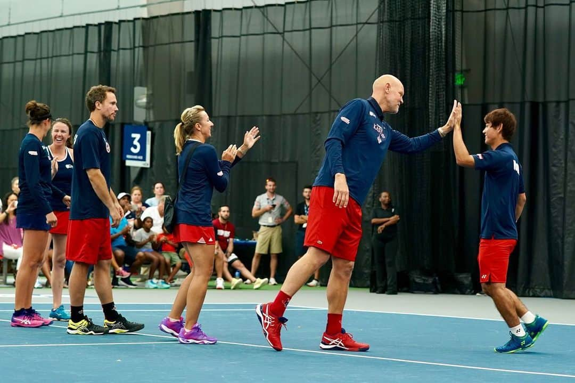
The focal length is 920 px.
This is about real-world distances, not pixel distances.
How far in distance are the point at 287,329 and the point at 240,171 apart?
8.97 meters

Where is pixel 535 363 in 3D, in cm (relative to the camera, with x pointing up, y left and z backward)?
(-112, -161, -596)

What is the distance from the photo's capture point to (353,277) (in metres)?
15.1

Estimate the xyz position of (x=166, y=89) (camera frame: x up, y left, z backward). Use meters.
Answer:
(1.93, 2.27, -17.28)

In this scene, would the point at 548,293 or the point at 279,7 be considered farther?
the point at 279,7

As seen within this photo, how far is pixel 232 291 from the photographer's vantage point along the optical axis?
14102 millimetres

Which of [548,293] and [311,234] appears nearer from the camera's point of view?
[311,234]

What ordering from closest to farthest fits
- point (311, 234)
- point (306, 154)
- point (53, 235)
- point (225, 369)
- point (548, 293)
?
point (225, 369), point (311, 234), point (53, 235), point (548, 293), point (306, 154)

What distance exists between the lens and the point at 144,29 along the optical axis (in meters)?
17.6

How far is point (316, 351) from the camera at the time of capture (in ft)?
20.6

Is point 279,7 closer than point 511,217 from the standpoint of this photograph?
No

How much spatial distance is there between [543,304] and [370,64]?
5.04 meters

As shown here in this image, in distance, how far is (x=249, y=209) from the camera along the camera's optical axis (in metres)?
16.7

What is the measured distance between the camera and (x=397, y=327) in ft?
27.1

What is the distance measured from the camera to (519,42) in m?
13.6

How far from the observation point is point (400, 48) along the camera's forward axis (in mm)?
14148

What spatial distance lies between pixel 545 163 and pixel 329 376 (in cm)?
909

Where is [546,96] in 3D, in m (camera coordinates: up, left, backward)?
(1.39, -3.78, -13.38)

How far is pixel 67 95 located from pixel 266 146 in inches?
189

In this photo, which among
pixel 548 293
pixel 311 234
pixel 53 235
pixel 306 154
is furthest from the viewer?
pixel 306 154

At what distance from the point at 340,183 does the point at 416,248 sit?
8186 millimetres

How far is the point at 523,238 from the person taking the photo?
44.1 ft

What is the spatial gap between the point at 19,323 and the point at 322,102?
350 inches
